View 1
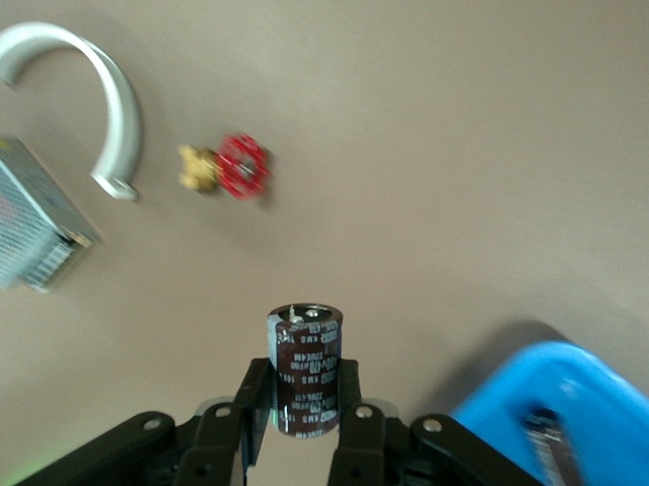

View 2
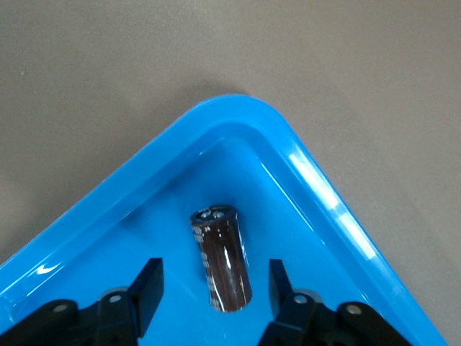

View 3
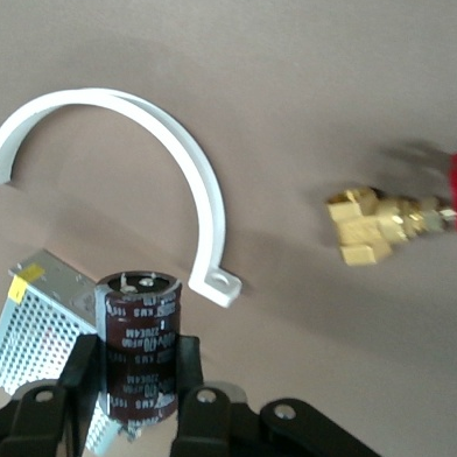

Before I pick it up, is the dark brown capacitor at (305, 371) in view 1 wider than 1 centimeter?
yep
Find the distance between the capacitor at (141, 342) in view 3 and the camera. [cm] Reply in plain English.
Roughly 14.4 centimeters from the viewpoint.
